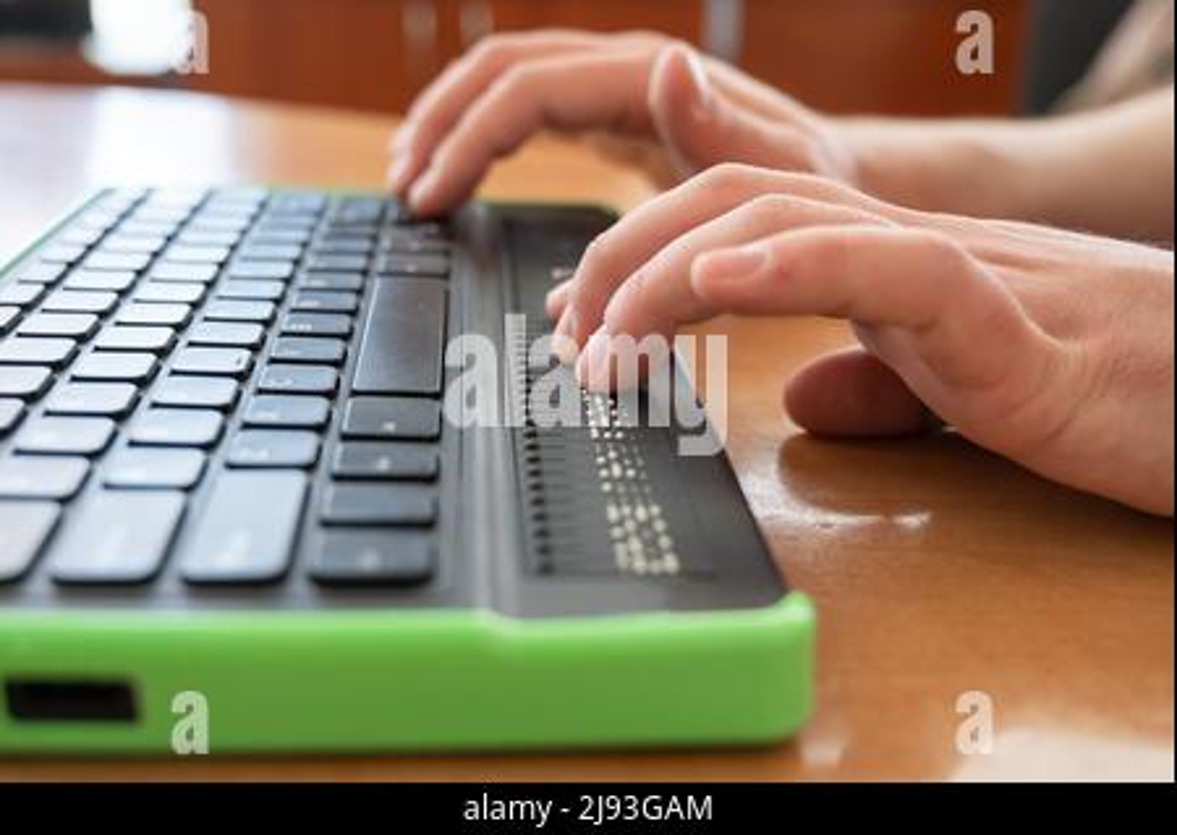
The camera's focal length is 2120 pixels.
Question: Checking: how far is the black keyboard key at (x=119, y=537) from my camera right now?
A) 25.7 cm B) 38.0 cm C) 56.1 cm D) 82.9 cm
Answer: A)

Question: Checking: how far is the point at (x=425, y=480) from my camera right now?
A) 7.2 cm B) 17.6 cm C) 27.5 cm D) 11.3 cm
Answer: C)

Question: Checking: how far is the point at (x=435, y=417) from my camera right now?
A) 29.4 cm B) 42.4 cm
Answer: A)

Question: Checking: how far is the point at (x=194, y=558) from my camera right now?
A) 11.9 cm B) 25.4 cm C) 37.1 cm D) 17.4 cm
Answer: B)

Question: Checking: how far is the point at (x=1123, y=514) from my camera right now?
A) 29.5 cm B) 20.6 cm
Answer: A)

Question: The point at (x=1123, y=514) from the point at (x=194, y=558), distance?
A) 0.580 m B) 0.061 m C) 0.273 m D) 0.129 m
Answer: D)

